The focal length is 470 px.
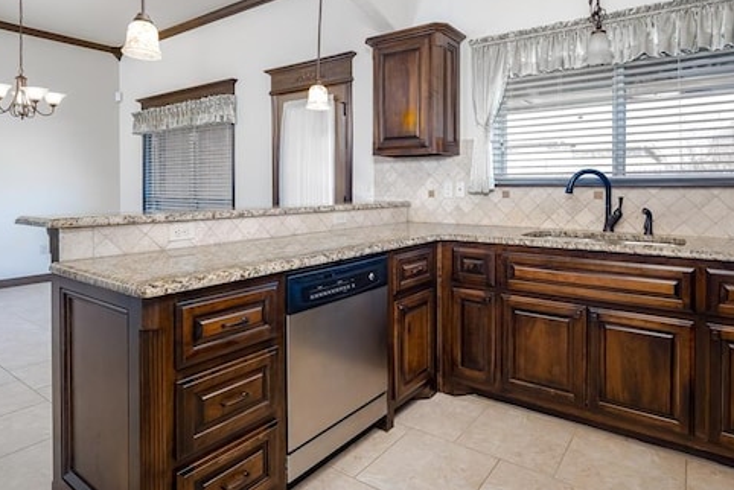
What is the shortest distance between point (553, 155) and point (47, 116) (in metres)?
5.64

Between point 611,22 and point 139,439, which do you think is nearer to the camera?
point 139,439

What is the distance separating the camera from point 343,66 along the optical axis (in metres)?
3.83

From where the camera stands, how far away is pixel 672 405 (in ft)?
6.61

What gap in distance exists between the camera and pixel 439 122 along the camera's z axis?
9.88 ft

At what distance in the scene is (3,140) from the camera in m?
5.58

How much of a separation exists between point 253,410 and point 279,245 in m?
0.73

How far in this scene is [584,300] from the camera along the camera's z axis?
7.20 ft

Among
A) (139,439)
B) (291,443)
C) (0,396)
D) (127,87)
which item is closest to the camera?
(139,439)

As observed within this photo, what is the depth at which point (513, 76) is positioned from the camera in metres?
2.94

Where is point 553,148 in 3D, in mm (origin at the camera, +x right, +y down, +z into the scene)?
(1165, -604, 2851)

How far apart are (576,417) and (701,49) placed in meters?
2.00

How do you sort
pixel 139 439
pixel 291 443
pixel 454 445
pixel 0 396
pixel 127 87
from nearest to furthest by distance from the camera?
pixel 139 439 → pixel 291 443 → pixel 454 445 → pixel 0 396 → pixel 127 87

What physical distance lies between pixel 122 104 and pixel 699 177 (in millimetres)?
6580

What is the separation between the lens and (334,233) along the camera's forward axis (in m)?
2.67

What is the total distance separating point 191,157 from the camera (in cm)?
540

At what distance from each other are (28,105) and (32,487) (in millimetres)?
4049

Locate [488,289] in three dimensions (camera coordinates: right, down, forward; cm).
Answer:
(65, 24, 249)

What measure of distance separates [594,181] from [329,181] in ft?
6.99

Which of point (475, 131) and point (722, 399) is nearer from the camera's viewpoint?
point (722, 399)

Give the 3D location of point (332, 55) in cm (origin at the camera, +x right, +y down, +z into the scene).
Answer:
(-28, -158, 390)

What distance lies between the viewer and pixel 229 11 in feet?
15.6
